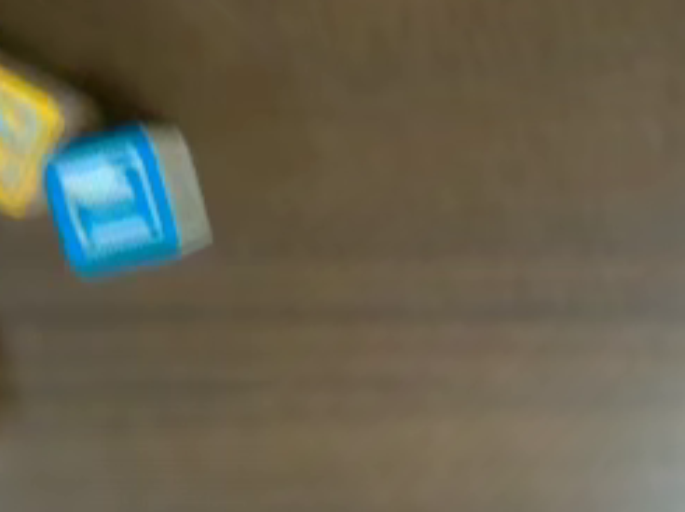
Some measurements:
Tell me the width of the blue-faced cube @ [124, 191] in the real world. I need it in cm. Use a full sentence. Answer: The breadth of the blue-faced cube @ [124, 191] is about 3.7 cm.
Checking: how far is the blue-faced cube @ [124, 191] from my camera right now, in cm? Use a full sentence. Answer: From the viewpoint of this photo, the blue-faced cube @ [124, 191] is 23.1 cm away.
